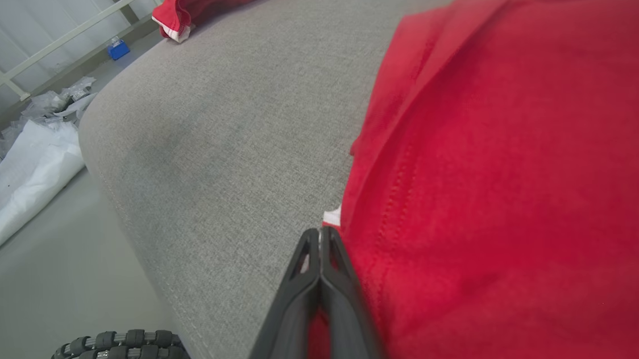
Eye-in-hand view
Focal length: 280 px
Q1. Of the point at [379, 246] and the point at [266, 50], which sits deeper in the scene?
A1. point at [266, 50]

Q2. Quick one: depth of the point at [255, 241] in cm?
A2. 12.8

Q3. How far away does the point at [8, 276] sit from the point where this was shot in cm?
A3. 75.9

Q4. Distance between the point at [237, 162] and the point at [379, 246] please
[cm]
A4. 10.1

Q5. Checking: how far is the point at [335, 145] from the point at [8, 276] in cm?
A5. 116.4

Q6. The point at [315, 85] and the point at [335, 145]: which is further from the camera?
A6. point at [315, 85]

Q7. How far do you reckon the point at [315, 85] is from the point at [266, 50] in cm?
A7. 8.4

